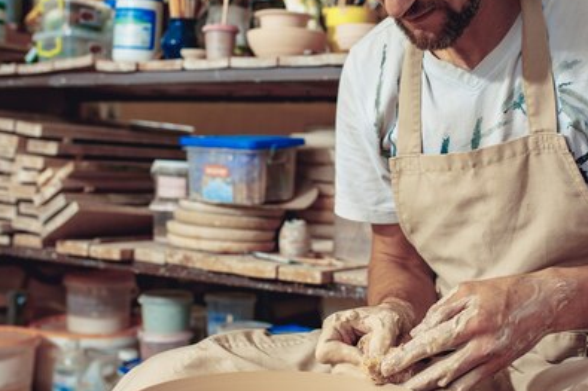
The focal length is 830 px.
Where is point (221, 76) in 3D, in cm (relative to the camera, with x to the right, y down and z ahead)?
(-25, -41, 289)

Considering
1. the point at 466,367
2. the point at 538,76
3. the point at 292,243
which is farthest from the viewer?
the point at 292,243

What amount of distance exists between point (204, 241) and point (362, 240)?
56cm

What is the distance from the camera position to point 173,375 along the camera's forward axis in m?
1.57

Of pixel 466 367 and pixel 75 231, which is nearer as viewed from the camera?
pixel 466 367

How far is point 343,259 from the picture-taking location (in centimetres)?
290

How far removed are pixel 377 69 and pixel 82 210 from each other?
5.81ft

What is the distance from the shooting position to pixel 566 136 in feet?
5.17

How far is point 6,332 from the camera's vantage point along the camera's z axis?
3.34 metres

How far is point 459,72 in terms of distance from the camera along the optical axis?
1702 millimetres

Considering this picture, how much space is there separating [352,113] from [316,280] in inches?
34.1

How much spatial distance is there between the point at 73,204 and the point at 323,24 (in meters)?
1.19

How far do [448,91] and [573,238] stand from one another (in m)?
0.39

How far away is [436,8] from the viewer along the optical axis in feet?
5.08

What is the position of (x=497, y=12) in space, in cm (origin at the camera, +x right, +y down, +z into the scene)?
(42, -37, 168)

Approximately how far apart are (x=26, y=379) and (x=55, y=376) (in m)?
0.11

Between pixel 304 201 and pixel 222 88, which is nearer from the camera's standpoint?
pixel 304 201

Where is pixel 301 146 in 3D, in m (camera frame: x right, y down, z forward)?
(0.03, -0.18, 3.08)

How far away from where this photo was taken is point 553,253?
1.60 meters

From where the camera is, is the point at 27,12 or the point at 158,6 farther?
the point at 27,12

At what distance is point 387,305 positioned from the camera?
1.63 m

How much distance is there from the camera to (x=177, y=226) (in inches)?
121

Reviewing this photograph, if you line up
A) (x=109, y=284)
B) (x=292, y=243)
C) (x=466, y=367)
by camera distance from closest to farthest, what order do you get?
1. (x=466, y=367)
2. (x=292, y=243)
3. (x=109, y=284)
